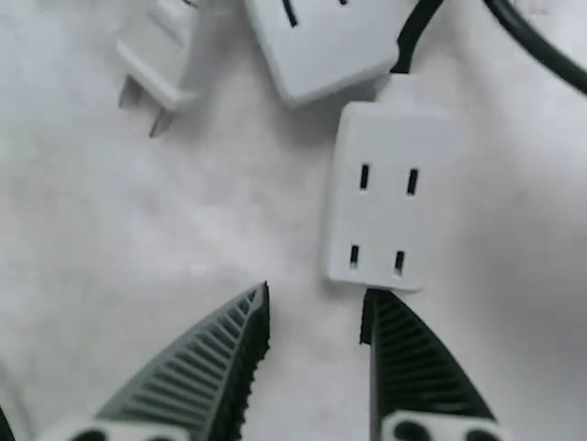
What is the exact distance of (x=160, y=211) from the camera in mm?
126

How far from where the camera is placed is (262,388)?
14.8cm

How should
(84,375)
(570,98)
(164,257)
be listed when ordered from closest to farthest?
(570,98) < (164,257) < (84,375)

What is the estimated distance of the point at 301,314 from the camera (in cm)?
13.6

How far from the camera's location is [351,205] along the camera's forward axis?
112 mm

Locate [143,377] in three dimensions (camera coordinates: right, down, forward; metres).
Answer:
(-0.030, 0.034, 0.089)

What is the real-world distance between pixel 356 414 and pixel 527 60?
0.126 metres

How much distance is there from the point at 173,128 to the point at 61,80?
32 millimetres

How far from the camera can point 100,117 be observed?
0.382 feet

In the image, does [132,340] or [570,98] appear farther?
[132,340]

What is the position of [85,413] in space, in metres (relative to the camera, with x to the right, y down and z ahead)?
(-0.075, 0.075, 0.159)

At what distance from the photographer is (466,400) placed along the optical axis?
79 millimetres

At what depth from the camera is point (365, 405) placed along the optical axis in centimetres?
15.0

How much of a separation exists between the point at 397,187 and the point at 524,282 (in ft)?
0.185

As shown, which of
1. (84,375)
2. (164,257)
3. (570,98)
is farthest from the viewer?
(84,375)

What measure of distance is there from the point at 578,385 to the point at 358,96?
0.417 feet

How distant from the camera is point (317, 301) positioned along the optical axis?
0.441 feet

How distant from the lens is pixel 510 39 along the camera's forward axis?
10.4 cm

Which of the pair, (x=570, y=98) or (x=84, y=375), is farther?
(x=84, y=375)

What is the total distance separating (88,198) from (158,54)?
0.160 feet

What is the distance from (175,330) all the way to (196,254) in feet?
0.100

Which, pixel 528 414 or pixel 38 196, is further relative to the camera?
pixel 528 414

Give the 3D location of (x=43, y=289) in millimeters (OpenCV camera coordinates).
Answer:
(-80, 25, 140)
